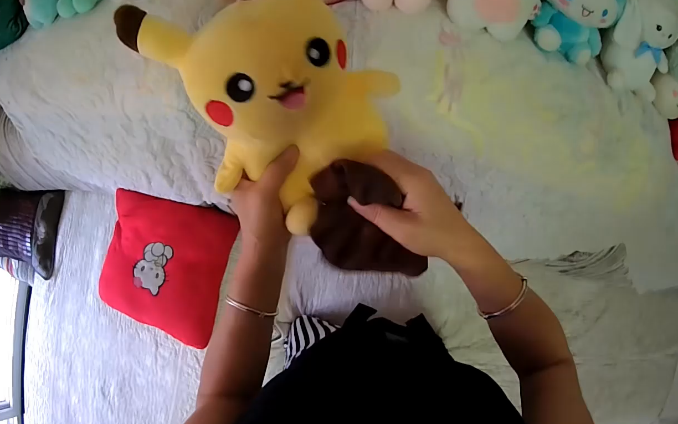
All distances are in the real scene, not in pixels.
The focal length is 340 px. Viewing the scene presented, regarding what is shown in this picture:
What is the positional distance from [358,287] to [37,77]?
960 millimetres

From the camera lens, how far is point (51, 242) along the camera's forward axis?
2.781ft

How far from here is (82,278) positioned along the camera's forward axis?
848mm

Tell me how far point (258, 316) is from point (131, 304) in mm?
647

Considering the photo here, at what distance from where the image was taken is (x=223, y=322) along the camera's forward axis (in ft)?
1.177

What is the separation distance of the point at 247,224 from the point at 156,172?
499 mm

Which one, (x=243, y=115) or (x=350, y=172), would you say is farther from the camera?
(x=350, y=172)

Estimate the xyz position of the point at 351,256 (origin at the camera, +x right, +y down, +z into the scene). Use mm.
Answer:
(12, 41, 320)

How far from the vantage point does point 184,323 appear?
0.765 m

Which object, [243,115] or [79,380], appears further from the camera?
[79,380]

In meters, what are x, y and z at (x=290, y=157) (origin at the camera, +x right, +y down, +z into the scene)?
(-0.045, -0.052, 0.317)

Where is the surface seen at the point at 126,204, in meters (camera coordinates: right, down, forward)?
(-0.594, -0.021, 0.825)

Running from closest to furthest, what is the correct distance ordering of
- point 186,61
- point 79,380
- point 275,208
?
point 186,61 < point 275,208 < point 79,380

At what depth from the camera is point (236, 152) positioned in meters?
0.299

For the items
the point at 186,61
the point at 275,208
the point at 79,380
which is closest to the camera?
the point at 186,61

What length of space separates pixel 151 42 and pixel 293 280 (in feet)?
2.512

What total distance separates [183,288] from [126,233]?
0.810 ft

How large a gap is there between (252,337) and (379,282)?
0.586m

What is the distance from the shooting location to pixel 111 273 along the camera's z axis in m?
0.787

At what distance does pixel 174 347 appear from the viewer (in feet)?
2.719

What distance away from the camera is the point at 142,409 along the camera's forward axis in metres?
0.762

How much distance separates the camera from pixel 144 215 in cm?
80.9

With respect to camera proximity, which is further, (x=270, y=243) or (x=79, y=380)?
(x=79, y=380)
